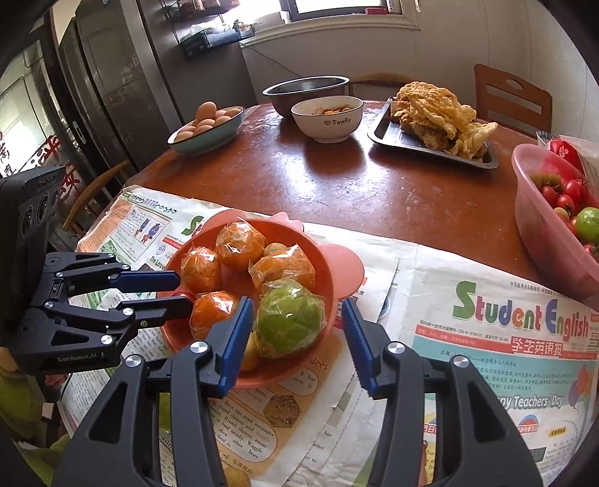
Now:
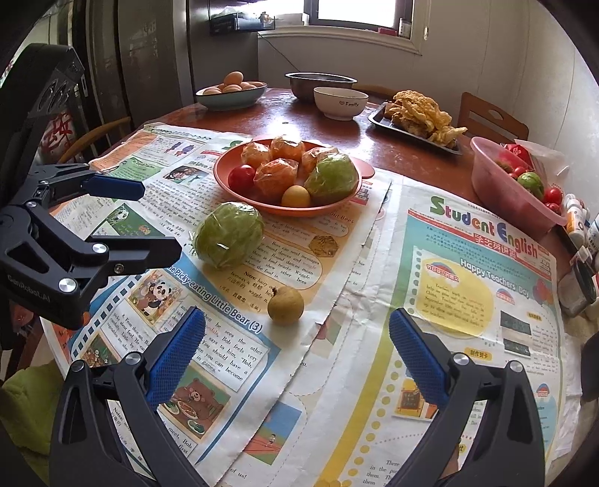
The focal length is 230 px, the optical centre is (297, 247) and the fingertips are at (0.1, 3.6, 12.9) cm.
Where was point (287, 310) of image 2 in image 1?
out of view
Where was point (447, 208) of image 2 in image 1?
[479, 300]
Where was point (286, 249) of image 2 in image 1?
[239, 412]
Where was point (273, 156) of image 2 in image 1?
[219, 268]
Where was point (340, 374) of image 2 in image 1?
out of view
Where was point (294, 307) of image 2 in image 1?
out of view
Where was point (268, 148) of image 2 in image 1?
[212, 255]
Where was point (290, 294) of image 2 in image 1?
[233, 479]
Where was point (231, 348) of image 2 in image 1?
out of view
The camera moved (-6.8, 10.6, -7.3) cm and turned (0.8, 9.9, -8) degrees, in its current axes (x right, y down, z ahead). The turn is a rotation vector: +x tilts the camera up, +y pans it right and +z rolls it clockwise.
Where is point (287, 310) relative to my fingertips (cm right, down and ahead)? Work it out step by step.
Match in image 1: out of view, so can't triangulate
Estimated depth ≈ 13.3 cm
Right of the camera ≈ -0.6 cm
Down from the camera ≈ 3.8 cm
From the fingertips = (right, down, depth) − fingertips = (-0.6, 3.8, 13.3) − (0.1, 3.6, 12.9) = (-0.7, 0.2, 0.4) cm
Would the fingertips close on that exact spot? yes
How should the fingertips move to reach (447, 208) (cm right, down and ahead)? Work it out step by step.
Match in image 1: (479, 300)
Lens distortion: too large to triangulate
Estimated depth ≈ 22.5 cm
Right of the camera ≈ 17.6 cm
Down from the camera ≈ -4.6 cm
From the fingertips = (right, down, depth) − fingertips = (17.6, -4.6, 22.5) − (0.1, 3.6, 12.9) = (17.5, -8.2, 9.6) cm
Would the fingertips close on that exact spot? no
